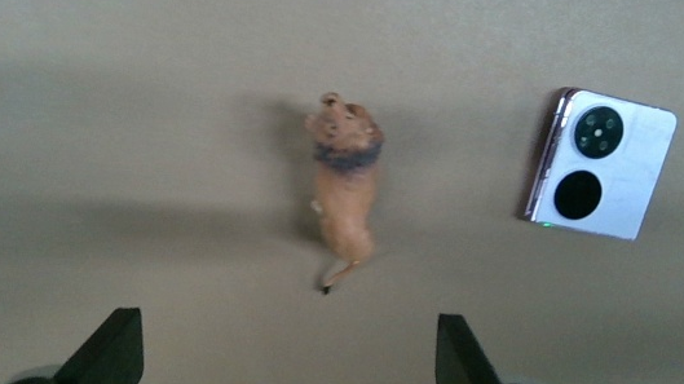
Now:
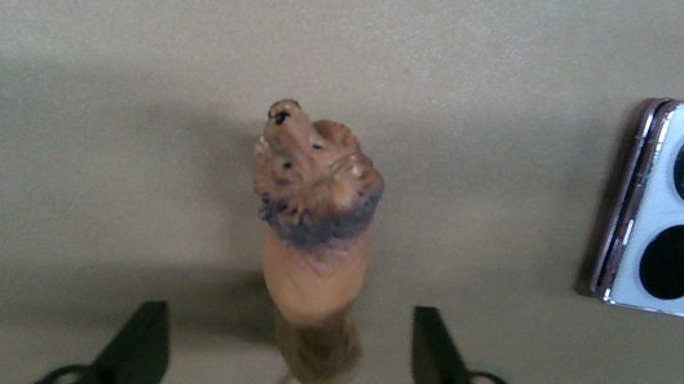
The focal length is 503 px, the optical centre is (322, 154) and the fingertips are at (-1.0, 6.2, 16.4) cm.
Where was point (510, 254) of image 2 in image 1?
[470, 190]
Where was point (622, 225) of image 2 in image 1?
[544, 171]
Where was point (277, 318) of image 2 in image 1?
[324, 220]
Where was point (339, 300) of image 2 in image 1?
[360, 206]
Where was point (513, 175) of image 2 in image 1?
[472, 138]
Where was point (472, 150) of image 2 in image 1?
[444, 122]
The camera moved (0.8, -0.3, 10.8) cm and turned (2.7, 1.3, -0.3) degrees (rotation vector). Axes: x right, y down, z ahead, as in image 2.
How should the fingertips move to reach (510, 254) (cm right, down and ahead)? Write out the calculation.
Match in image 1: (470, 190)
Lens distortion: small
Corrected for the turn = (470, 190) rotated by (-2.7, -1.3, 0.3) degrees = (458, 214)
Disparity in x = 458 - 510 = -52 px
Pixels from centre = 458 - 322 = 136 px
Depth = (focal length · move right - pixels from centre · move ahead) / disparity = (503 · 0.8 - 136 · 10.8) / (-52) = (402.4 - 1468.8) / (-52) = -1066.4 / (-52) = 20.5 cm
Right of the camera = (x - centre x) · depth / focal length = (510 - 322) · 20.5 / 503 = 7.7 cm
Down from the camera = (y - centre y) · depth / focal length = (254 - 154) · 20.5 / 503 = 4.1 cm
From the fingertips = (right, down, depth) - fingertips = (7.7, 4.1, 20.5) - (-1.0, 6.2, 16.4) = (8.7, -2.1, 4.1) cm
Would the fingertips close on that exact spot? no
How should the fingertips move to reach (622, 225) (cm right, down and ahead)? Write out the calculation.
Match in image 1: (544, 171)
Lens distortion: small
Corrected for the turn = (544, 171) rotated by (-2.7, -1.3, 0.3) degrees = (531, 196)
Disparity in x = 531 - 622 = -91 px
Pixels from centre = 531 - 322 = 209 px
Depth = (focal length · move right - pixels from centre · move ahead) / disparity = (503 · 0.8 - 209 · 10.8) / (-91) = (402.4 - 2257.2) / (-91) = -1854.8 / (-91) = 20.4 cm
Right of the camera = (x - centre x) · depth / focal length = (622 - 322) · 20.4 / 503 = 12.2 cm
Down from the camera = (y - centre y) · depth / focal length = (225 - 154) · 20.4 / 503 = 2.9 cm
From the fingertips = (right, down, depth) - fingertips = (12.2, 2.9, 20.4) - (-1.0, 6.2, 16.4) = (13.2, -3.3, 4.0) cm
Would the fingertips close on that exact spot? no
